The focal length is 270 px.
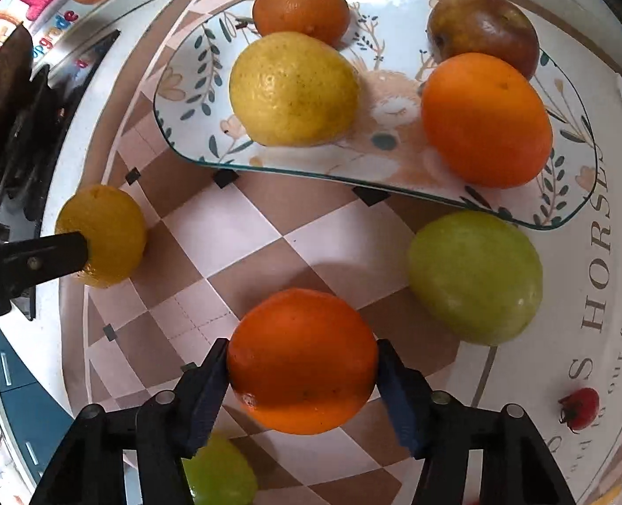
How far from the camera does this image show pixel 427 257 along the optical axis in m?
0.091

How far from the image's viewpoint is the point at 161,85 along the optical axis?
5.15 inches

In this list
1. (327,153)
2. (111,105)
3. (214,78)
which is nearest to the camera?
(327,153)

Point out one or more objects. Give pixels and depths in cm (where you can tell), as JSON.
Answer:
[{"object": "large yellow citrus", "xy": [103, 235], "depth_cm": 10.9}, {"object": "brownish fruit", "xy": [484, 26]}, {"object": "floral plate", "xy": [198, 107], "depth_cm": 14.1}, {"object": "yellow lemon", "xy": [292, 87], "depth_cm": 8.5}]

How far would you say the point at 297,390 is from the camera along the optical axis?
0.276 feet

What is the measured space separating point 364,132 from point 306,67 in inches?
2.10

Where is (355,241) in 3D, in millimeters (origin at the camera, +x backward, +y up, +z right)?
(-132, 5, 22)

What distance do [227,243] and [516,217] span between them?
0.476 feet

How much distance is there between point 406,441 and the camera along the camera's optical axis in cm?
6.2

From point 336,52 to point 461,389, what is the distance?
0.172 m

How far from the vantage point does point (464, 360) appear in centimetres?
11.7

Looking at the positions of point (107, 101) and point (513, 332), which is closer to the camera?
point (513, 332)

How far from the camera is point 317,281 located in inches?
5.26

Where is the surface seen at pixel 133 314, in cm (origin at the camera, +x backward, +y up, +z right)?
(-15.3, -4.0, -12.1)

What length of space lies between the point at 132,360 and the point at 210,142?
155 mm

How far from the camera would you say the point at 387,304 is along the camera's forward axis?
127 millimetres

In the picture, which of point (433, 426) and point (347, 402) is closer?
point (433, 426)

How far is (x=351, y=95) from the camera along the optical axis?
0.315ft
